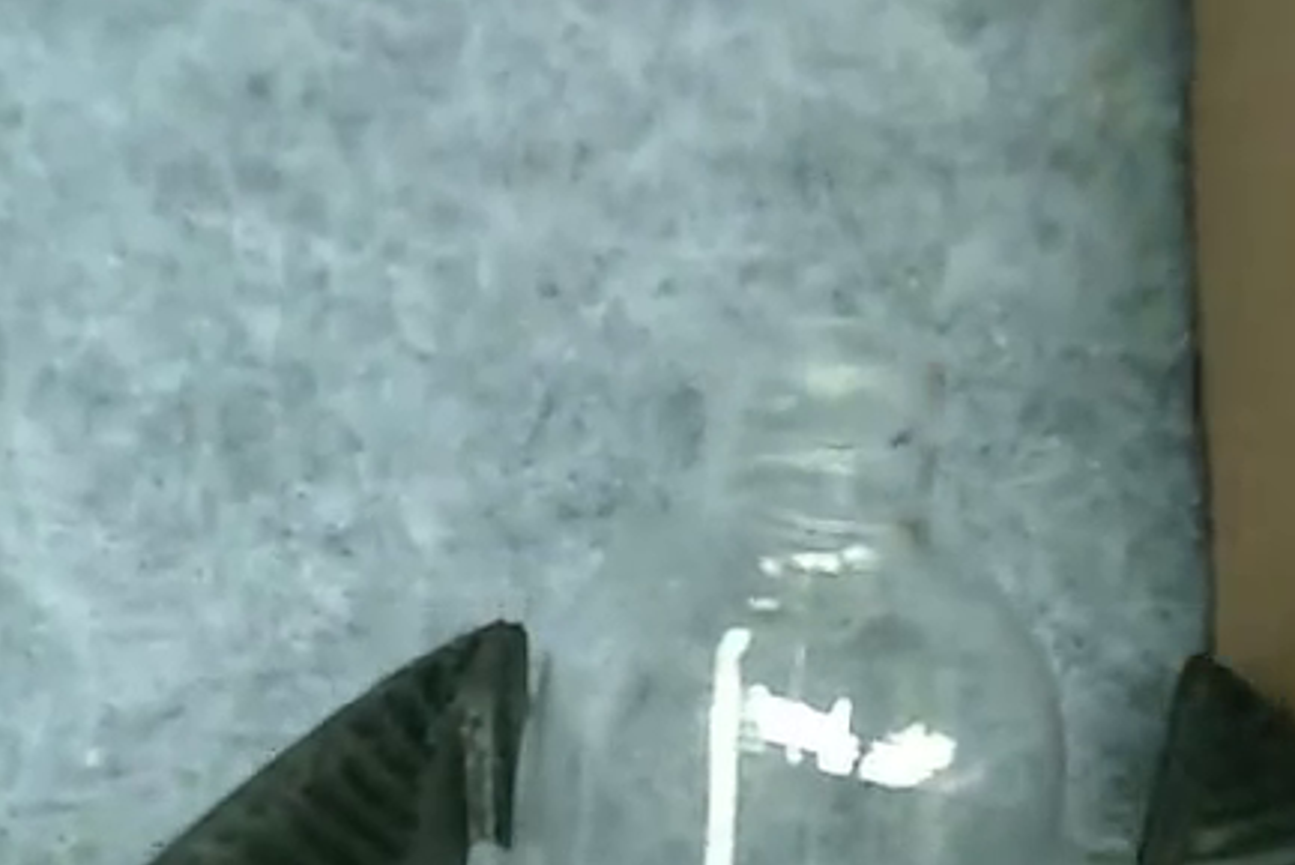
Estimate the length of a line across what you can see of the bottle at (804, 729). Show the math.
Actual span ≈ 4.9 cm
Edge pixels: (535, 724), (1061, 734)
Span in pixels = √((1061 - 535)² + (734 - 724)²) = 526 px
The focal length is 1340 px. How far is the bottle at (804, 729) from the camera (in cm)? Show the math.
Depth = focal length · actual span / span in pixels = 1340 · 4.9 / 526 = 12.5 cm
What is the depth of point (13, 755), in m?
0.127
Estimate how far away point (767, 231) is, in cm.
11.8
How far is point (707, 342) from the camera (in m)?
0.120
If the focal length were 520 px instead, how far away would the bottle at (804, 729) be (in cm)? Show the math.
Depth = focal length · actual span / span in pixels = 520 · 4.9 / 526 = 4.8 cm
